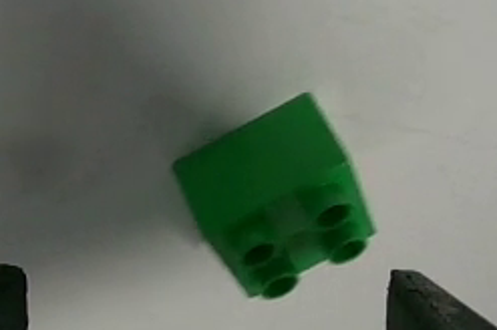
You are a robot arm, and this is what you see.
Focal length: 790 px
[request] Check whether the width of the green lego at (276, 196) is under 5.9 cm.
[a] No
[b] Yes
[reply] [b] Yes
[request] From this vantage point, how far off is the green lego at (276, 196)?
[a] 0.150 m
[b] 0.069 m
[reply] [a] 0.150 m
